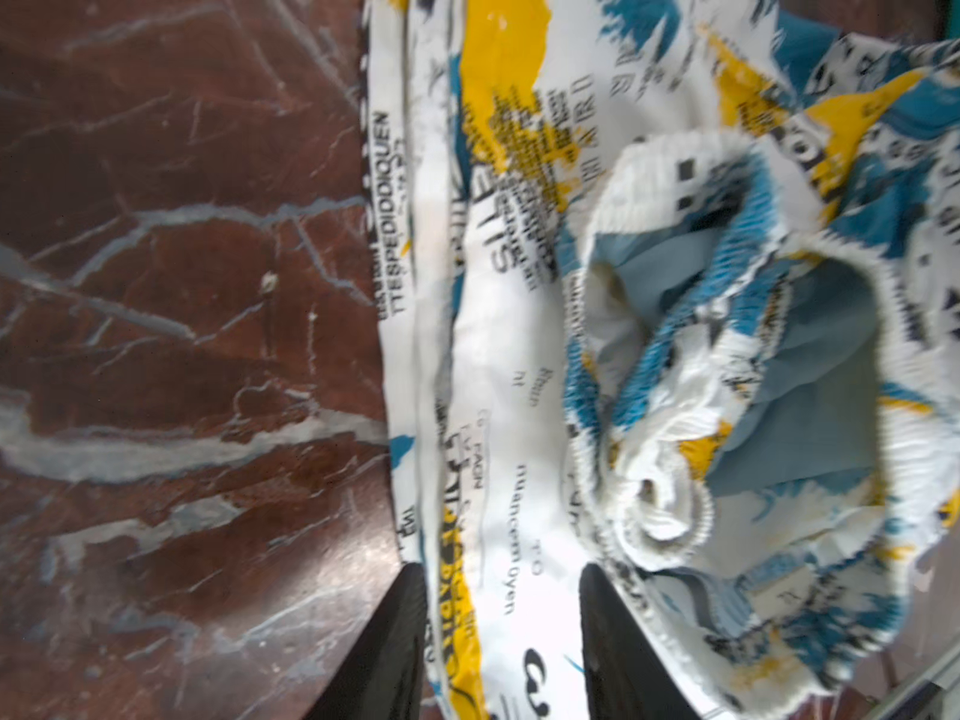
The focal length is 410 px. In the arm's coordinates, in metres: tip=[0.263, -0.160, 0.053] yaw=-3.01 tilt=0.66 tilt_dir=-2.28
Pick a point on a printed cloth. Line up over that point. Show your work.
Printed cloth: pixel (796, 291)
Going straight down, the gripper lands at: (443, 527)
Offset right in the image ≈ 0.125 m
Offset up in the image ≈ 0.072 m
Image right, in the arm's axes = (cos(yaw), sin(yaw)) = (cos(-3.01), sin(-3.01)) = (-0.991, -0.131)
Image up, in the arm's axes = (-sin(yaw), cos(yaw)) = (0.131, -0.991)
Move = offset right × image right + offset up × image up = 0.125 × (-0.991, -0.131) + 0.072 × (0.131, -0.991) = (-0.114, -0.088) m
New position = tip + move = (0.263, -0.160) + (-0.114, -0.088) = (0.149, -0.248) m
Length of the move = √((-0.114)² + (-0.088)²) = 0.144 m
Lined up before the move (within 0.02 m)? 0.144 ≥ 0.02, so no
